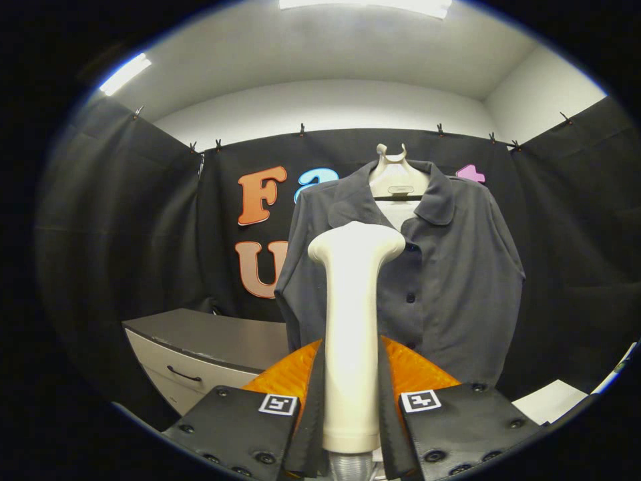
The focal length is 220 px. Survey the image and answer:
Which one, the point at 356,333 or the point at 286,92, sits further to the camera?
the point at 286,92

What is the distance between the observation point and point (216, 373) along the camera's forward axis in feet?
1.062

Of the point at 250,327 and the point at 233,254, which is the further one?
the point at 233,254

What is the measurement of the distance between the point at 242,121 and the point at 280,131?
14.77 inches

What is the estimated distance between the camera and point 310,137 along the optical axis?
44.29 inches

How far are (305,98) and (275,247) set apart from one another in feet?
4.094

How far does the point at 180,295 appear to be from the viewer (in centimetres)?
95.5

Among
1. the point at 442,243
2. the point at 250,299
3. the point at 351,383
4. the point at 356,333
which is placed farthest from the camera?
the point at 250,299

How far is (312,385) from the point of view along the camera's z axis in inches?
3.06

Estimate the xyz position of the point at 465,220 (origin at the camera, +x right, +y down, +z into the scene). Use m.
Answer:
(0.261, -0.045, 0.335)

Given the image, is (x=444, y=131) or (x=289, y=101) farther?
(x=289, y=101)

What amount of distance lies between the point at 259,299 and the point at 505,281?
1052 mm

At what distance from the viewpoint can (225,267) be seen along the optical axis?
1.095 metres

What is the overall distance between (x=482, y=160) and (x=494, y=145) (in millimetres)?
236

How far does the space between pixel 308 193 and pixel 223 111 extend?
5.385 ft

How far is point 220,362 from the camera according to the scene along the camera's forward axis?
0.336m

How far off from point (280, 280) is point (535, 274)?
1254 mm

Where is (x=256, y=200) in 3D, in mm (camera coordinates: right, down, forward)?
(-343, -243, 1103)

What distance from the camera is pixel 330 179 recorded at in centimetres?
106.1

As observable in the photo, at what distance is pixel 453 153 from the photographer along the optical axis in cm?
96.3

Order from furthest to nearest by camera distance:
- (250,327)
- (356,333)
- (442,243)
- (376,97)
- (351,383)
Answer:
(376,97), (250,327), (442,243), (356,333), (351,383)

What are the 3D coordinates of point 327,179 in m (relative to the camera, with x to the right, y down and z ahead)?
(0.029, -0.353, 1.063)

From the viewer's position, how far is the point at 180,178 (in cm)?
100.4
